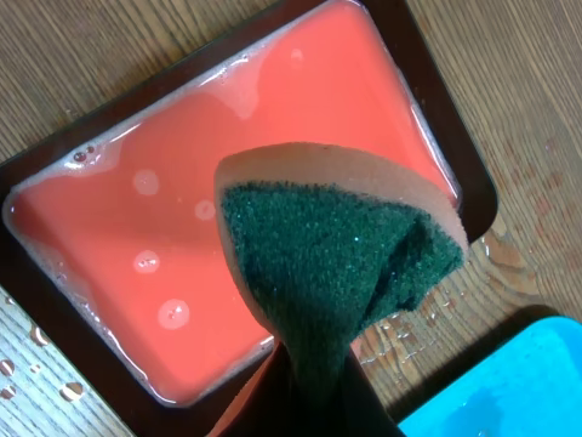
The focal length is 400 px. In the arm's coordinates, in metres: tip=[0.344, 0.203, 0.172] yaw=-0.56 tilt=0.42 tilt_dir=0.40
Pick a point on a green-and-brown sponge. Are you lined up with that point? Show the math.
Green-and-brown sponge: at (335, 262)
Where the gripper would land: (307, 358)
Error right in the image ≈ 0.000 m
Error up in the image ≈ 0.027 m
Image right, in the arm's axes = (cos(yaw), sin(yaw)) = (cos(-0.56), sin(-0.56)) = (0.847, -0.531)
Image up, in the arm's axes = (-sin(yaw), cos(yaw)) = (0.531, 0.847)
Move = error right * image right + error up * image up = 0.000 * (0.847, -0.531) + 0.027 * (0.531, 0.847) = (0.014, 0.023) m
Goal = tip + move = (0.344, 0.203) + (0.014, 0.023) = (0.358, 0.226) m
Length of the move = sqrt(0.014^2 + 0.023^2) = 0.027 m
Lined up (within 0.02 m)? 0.027 >= 0.02, so no
